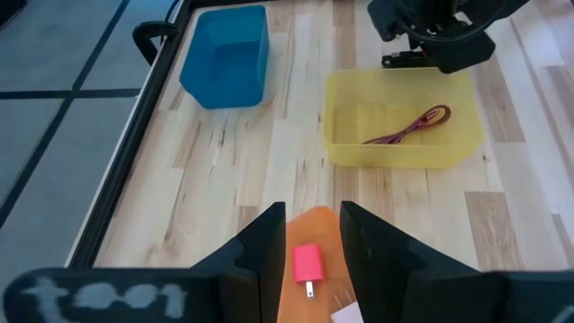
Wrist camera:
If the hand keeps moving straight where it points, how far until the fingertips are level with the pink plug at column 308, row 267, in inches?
6.6 in.

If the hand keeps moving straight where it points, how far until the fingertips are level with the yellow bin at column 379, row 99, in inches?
14.0 in.

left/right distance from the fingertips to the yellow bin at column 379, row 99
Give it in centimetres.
12.7 cm to the right.

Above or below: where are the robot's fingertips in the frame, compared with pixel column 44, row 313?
Above.

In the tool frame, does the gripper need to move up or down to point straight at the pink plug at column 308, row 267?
Down.

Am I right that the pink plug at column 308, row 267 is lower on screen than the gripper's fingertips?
Yes.

